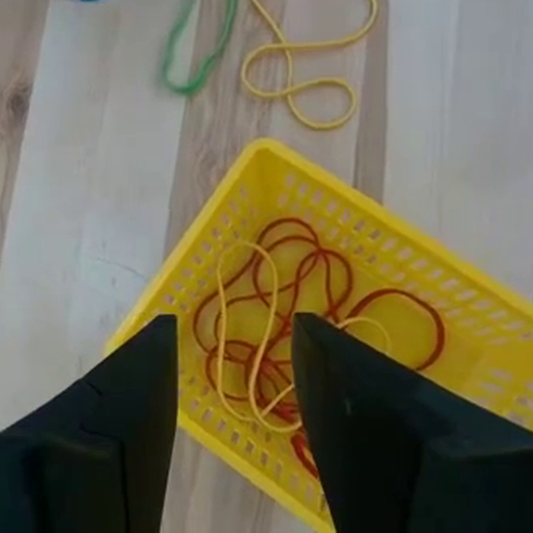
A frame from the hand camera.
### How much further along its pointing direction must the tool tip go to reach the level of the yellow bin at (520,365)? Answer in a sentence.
In the pointing direction, the distance still to close between the jaws and the yellow bin at (520,365) is 3.6 in.

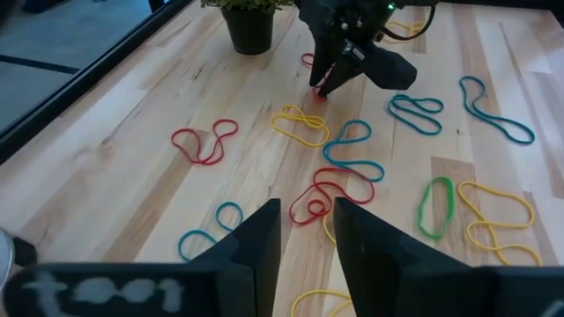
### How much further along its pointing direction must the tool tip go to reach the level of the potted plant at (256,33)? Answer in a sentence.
In the pointing direction, the distance still to close between the jaws and the potted plant at (256,33) is 15.3 in.

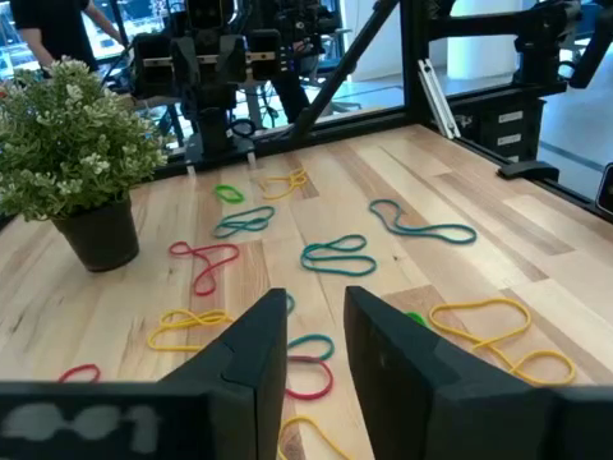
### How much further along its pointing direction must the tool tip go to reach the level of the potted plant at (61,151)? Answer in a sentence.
In the pointing direction, the distance still to close between the jaws and the potted plant at (61,151) is 11.3 in.

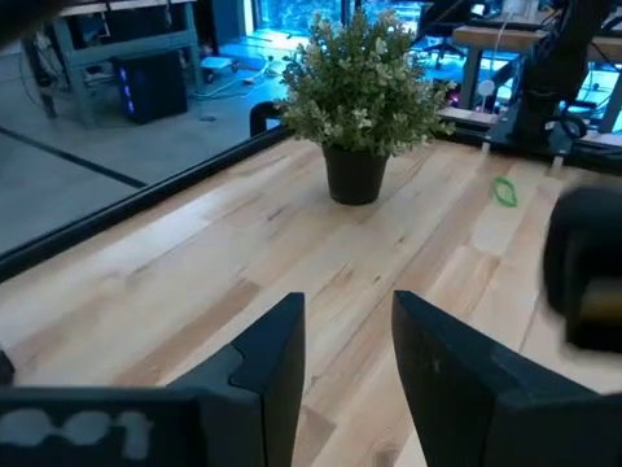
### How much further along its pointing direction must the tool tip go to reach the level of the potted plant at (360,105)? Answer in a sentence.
In the pointing direction, the distance still to close between the jaws and the potted plant at (360,105) is 13.9 in.

